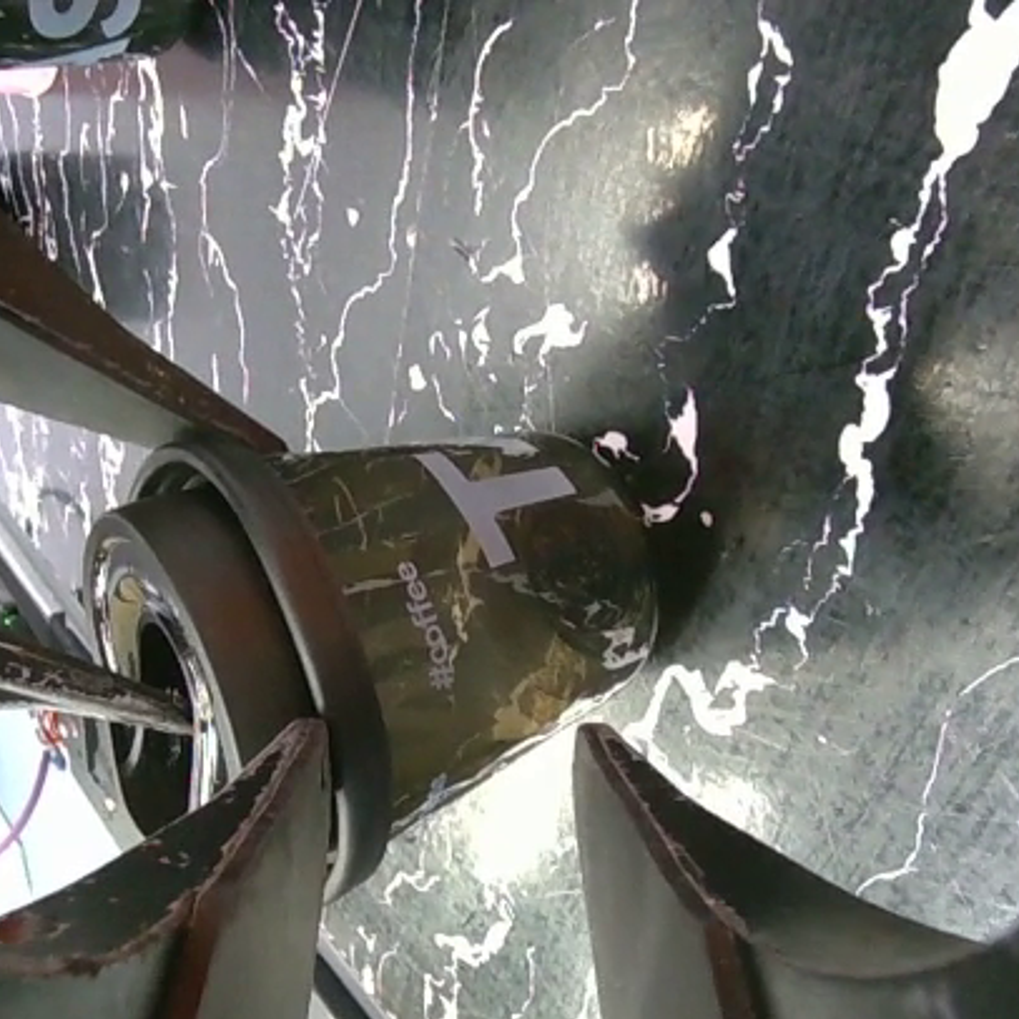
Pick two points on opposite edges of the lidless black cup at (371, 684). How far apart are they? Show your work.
Actual size ~ 7.5 cm
Edge pixels: (370, 451), (373, 870)
Apparent size = sqrt((373 - 370)**2 + (870 - 451)**2) = 419 px
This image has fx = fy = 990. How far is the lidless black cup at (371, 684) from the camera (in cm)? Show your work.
Depth = focal length * actual size / apparent size = 990 * 7.5 / 419 = 17.7 cm
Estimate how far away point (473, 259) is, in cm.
23.8
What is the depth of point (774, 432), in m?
0.19
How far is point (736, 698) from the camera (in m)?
0.21
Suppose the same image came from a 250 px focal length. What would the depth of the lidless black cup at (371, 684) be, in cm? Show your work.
Depth = focal length * actual size / apparent size = 250 * 7.5 / 419 = 4.5 cm
